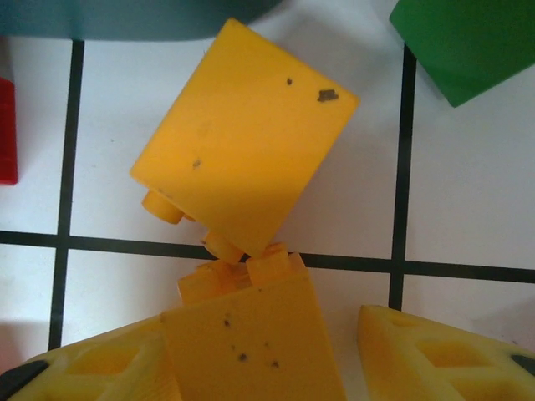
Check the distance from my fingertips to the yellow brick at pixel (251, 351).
Something like 1.1 inches.

